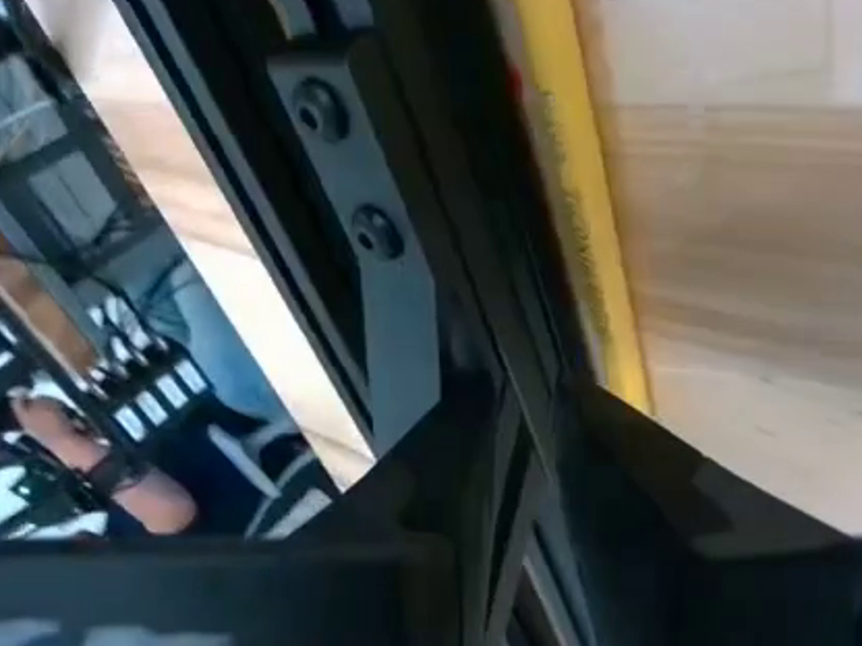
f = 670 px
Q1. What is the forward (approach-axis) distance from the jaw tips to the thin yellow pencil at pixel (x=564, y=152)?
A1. 13 millimeters

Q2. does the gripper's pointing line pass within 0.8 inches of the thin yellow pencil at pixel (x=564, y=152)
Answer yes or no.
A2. No

